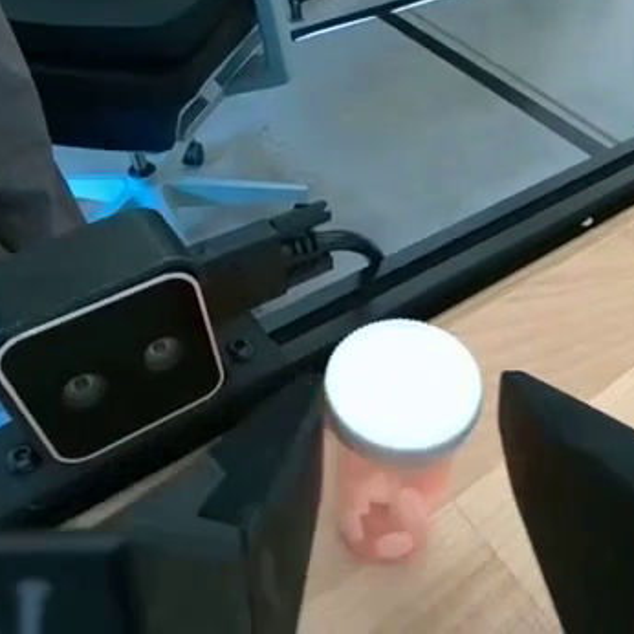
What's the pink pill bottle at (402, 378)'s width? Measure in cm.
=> 2.1 centimetres
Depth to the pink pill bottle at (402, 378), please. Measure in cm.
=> 10.1 centimetres
